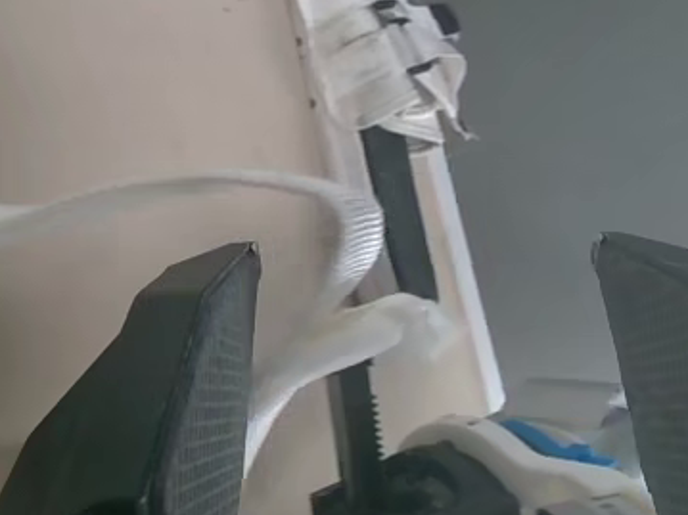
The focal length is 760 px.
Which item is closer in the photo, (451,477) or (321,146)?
(451,477)

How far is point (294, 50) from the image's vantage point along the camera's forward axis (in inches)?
16.16

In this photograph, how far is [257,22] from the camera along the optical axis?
0.373 m

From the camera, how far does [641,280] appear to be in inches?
3.49

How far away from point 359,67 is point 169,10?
0.419ft

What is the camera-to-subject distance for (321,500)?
225mm

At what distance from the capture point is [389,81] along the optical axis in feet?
1.296

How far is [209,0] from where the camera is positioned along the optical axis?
1.085 feet

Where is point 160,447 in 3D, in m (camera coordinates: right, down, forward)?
(-0.015, 0.015, 0.062)

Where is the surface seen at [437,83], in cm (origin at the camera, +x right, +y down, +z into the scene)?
(5.2, -9.7, 41.2)

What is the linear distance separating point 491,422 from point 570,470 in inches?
1.66

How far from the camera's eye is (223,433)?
0.080 meters

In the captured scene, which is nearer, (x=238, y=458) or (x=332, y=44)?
(x=238, y=458)

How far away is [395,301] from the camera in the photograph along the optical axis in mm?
212

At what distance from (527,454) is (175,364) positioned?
0.176 meters

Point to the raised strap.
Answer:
(98, 205)

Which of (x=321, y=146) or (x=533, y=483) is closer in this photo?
(x=533, y=483)

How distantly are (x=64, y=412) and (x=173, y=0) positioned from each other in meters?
0.263
